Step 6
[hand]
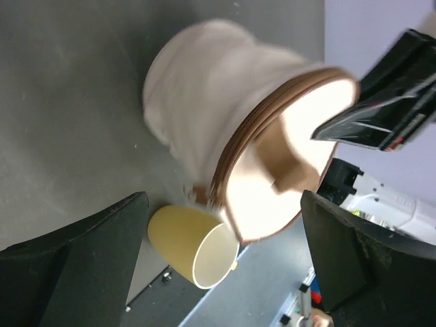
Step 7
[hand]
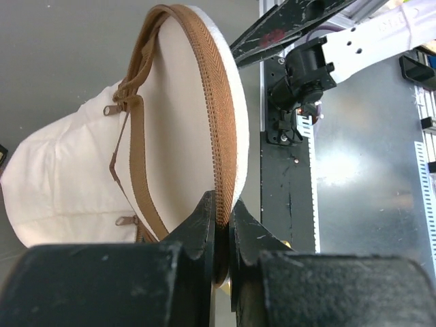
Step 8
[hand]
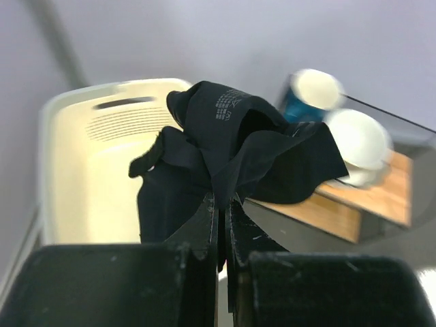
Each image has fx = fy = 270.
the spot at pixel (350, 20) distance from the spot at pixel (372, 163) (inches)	11.4
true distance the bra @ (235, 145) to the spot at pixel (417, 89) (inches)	27.8
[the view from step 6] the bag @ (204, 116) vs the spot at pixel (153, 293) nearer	bag @ (204, 116)
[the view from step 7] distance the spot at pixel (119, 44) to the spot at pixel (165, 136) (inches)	14.3
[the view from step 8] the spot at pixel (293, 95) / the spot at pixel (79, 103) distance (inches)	15.2
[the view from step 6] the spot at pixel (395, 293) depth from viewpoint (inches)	2.6
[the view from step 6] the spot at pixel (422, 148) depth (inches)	27.0
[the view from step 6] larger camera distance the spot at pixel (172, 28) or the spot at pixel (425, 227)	spot at pixel (425, 227)
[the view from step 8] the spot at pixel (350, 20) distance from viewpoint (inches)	20.1
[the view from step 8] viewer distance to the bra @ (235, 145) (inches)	5.8
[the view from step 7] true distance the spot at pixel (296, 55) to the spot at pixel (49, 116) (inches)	15.4
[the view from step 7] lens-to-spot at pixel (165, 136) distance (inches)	6.7
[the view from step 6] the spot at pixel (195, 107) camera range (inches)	8.4
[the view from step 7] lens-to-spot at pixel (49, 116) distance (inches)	15.1
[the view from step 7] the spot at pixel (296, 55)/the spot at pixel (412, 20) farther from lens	spot at pixel (296, 55)
